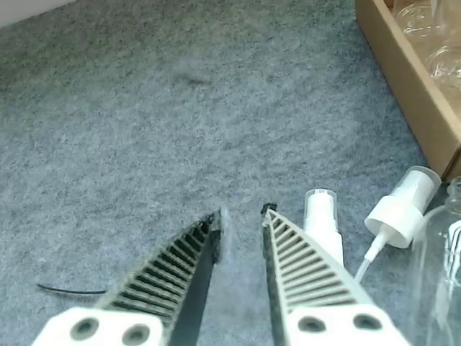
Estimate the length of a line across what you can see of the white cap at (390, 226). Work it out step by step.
Actual size: about 5.8 cm
Edges: (368, 259), (429, 169)
Size in the image = sqrt((429 - 368)^2 + (259 - 169)^2) = 109 px
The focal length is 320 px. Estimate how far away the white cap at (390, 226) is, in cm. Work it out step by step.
Depth = focal length * actual size / size in the image = 320 * 5.8 / 109 = 17.0 cm
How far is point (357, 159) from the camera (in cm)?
20.2
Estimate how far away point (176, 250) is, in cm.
10.8
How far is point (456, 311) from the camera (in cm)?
15.2
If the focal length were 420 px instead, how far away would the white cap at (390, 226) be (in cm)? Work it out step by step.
Depth = focal length * actual size / size in the image = 420 * 5.8 / 109 = 22.3 cm
